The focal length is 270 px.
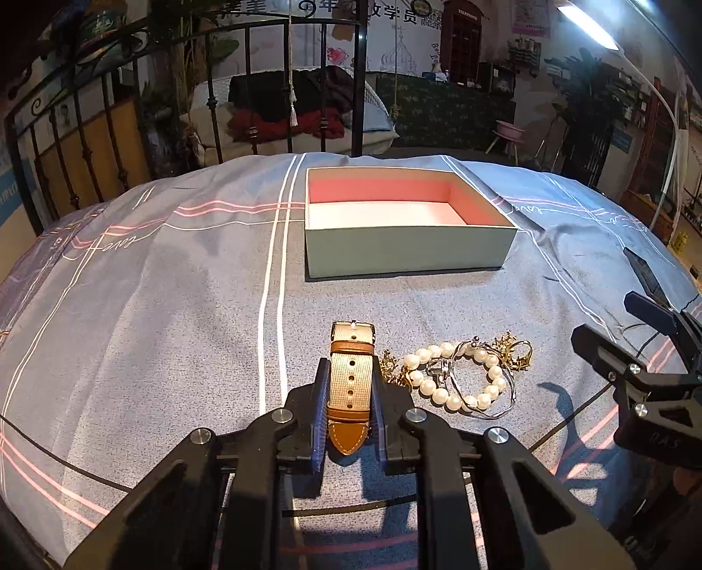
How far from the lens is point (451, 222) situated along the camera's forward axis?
0.31 m

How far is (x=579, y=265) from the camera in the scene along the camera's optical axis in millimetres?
255

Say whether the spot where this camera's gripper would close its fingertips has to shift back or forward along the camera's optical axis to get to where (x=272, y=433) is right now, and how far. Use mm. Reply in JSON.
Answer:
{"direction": "back", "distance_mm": 63}

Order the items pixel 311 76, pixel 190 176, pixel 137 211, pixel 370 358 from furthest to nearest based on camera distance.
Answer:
pixel 311 76 > pixel 190 176 > pixel 137 211 > pixel 370 358

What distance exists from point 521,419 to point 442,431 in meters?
0.10

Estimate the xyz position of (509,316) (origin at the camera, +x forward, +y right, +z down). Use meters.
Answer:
(0.195, 0.131, 0.018)

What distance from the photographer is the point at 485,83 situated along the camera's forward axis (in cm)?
204.8

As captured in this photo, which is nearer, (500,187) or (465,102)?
(500,187)

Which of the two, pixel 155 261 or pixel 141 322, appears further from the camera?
pixel 155 261

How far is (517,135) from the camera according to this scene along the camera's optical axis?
2.08 m

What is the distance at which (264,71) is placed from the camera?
1.19 metres

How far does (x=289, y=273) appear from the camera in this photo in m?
0.23

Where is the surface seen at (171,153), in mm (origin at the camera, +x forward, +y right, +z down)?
(1477, -1340, -1064)

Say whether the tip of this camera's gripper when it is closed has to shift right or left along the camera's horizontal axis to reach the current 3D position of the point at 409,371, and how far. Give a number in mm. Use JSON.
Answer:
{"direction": "right", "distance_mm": 36}

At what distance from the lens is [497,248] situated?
0.762 feet

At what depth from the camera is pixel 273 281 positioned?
220mm

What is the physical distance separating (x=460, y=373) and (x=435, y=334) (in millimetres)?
35

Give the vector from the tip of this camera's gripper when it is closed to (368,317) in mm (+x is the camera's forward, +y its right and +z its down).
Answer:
(64, 14, -19)

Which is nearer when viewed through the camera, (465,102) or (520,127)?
(465,102)

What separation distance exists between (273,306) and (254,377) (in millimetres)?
61

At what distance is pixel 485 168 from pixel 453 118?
2358 mm

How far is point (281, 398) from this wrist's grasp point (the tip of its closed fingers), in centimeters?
4.8

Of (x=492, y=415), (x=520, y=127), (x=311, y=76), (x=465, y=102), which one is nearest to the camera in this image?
(x=492, y=415)

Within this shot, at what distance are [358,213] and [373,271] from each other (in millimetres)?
115

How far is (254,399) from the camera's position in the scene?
0.14 metres

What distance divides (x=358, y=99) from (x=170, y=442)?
944mm

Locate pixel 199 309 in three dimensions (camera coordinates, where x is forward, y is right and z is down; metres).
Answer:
(0.188, -0.118, 0.011)
